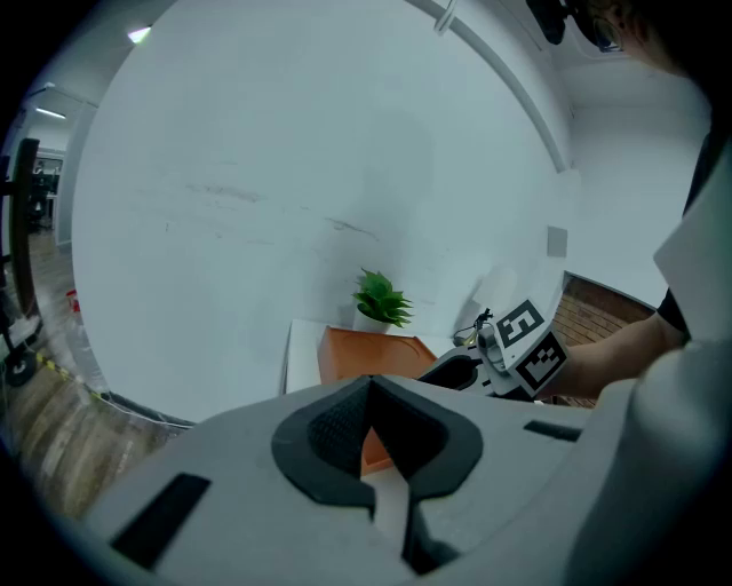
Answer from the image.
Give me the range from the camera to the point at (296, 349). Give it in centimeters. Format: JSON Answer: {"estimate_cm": 36.2}
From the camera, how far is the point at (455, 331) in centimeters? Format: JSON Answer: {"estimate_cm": 75.0}
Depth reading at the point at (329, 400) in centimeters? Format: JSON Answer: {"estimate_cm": 6.9}
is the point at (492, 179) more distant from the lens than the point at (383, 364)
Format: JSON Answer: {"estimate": true}
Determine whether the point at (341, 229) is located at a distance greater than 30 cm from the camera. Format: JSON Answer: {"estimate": true}
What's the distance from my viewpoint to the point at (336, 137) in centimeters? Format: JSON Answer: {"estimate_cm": 34.9}
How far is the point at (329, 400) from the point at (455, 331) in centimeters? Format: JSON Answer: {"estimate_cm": 81.8}
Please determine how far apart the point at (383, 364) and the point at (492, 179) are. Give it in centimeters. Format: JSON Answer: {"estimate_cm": 80.0}
